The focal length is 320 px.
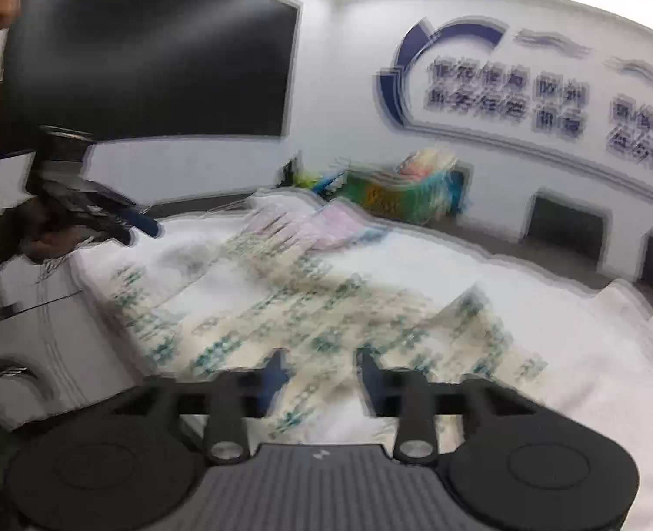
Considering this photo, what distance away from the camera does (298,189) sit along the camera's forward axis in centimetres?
111.1

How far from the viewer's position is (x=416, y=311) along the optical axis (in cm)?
38.1

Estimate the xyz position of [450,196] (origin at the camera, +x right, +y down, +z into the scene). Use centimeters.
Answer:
(38.1, -21.4, 93.2)

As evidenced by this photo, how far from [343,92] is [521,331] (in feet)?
10.381

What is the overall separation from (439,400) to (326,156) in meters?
3.342

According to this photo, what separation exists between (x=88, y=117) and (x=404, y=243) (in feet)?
6.288

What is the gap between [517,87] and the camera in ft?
6.517

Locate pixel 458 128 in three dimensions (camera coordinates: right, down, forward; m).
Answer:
(1.110, -1.163, 2.407)

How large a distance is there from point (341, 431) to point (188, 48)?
7.991 feet

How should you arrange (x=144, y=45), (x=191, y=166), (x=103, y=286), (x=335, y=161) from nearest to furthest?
(x=103, y=286), (x=144, y=45), (x=191, y=166), (x=335, y=161)

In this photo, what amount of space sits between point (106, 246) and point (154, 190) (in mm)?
1724

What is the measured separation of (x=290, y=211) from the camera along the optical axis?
2.079 feet

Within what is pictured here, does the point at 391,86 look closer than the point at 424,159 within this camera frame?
No

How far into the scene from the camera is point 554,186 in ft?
6.641

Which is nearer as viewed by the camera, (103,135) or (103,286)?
(103,286)

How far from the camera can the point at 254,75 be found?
229.0 centimetres

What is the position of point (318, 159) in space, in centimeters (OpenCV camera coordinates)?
(-8.5, -107.7, 316.4)

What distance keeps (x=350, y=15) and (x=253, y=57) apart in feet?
4.254

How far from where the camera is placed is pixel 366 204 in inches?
37.36

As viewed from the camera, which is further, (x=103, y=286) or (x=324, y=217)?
(x=324, y=217)

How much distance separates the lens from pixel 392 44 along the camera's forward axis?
2.495 m

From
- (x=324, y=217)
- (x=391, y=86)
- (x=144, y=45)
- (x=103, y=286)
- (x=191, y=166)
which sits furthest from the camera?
(x=391, y=86)

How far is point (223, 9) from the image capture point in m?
1.783
